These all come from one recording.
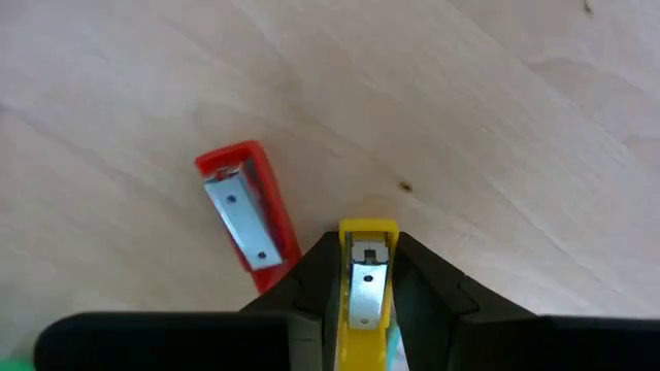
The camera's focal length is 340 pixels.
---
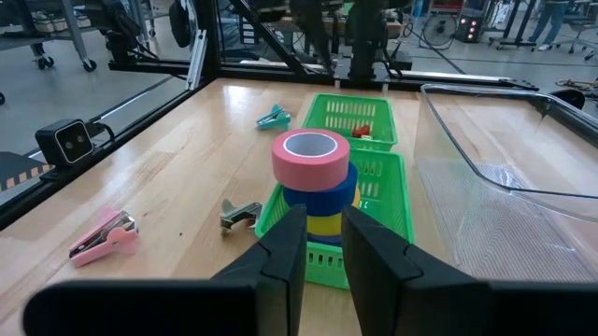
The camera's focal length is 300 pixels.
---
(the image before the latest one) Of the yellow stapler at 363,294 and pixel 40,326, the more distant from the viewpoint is pixel 40,326.
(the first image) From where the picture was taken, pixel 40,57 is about 9.6 cm away.
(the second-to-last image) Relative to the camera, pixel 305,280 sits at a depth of 7.1 cm.
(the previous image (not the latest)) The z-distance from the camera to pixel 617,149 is 10.6 cm.
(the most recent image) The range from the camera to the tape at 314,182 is 21.9 cm.
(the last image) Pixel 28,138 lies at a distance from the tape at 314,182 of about 289.1 cm.
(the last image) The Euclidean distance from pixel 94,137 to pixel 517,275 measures 53.8 cm.
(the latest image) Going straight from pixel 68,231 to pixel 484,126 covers 61.1 cm.
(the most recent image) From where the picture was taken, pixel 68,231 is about 28.8 cm away.
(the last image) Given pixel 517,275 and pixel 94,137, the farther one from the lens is pixel 94,137.
